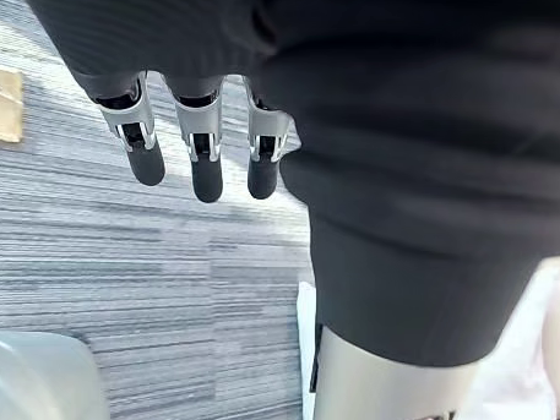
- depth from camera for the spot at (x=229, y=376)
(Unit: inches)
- Somewhere near 24.2 in.
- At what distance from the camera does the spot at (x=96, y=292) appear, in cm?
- Approximately 52.7 cm.
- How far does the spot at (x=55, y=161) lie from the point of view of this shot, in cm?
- Depth: 53.7 cm.
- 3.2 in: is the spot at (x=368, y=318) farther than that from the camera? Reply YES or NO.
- NO
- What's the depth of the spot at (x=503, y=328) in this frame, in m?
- Maybe 0.066 m.
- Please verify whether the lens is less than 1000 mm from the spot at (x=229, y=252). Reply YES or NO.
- YES
